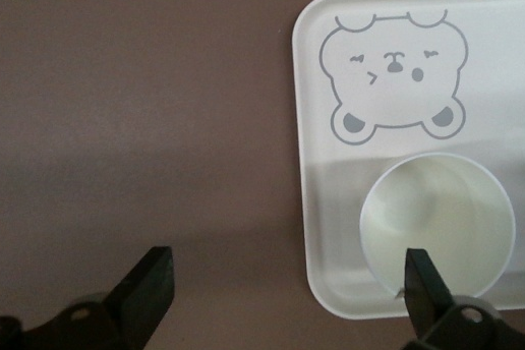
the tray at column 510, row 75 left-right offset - Right by 0.147m
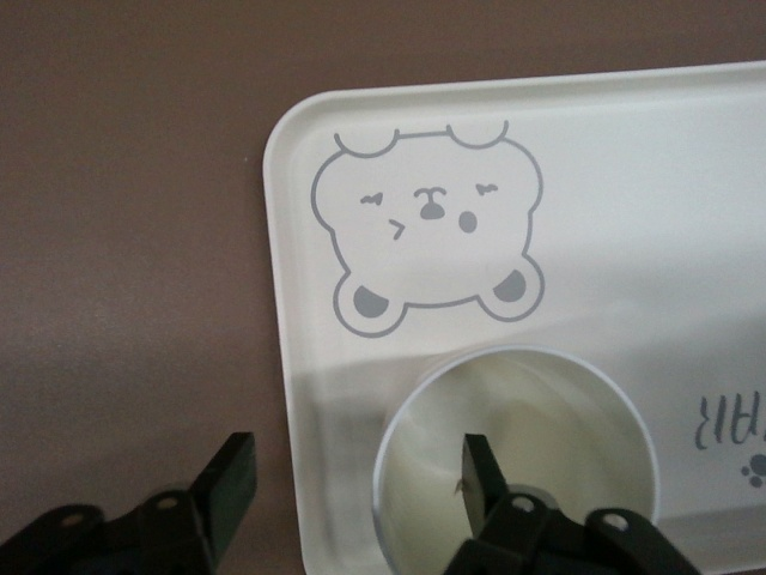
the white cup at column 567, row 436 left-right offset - Right by 0.080m
